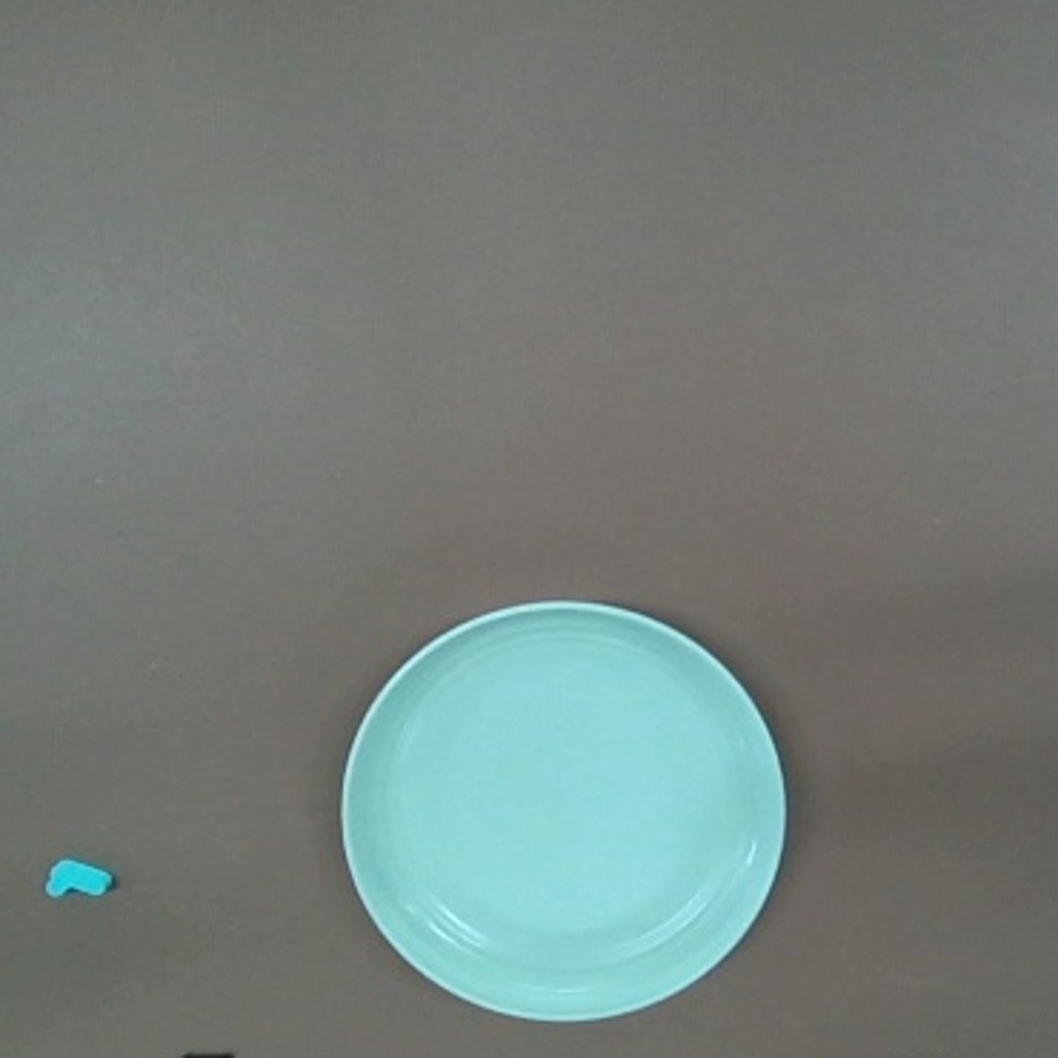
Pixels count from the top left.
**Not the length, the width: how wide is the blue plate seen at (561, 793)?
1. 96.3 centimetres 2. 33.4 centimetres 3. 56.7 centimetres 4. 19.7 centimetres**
4

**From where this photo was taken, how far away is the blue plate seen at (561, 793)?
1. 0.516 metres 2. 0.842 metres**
1

